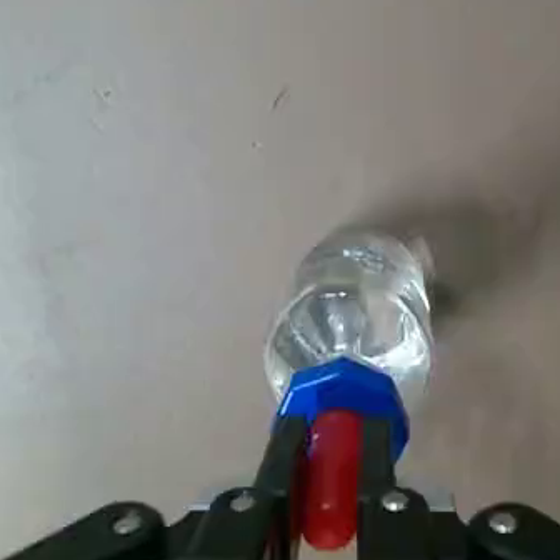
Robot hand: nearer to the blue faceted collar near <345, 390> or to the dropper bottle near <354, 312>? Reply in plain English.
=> The blue faceted collar, it's closer.
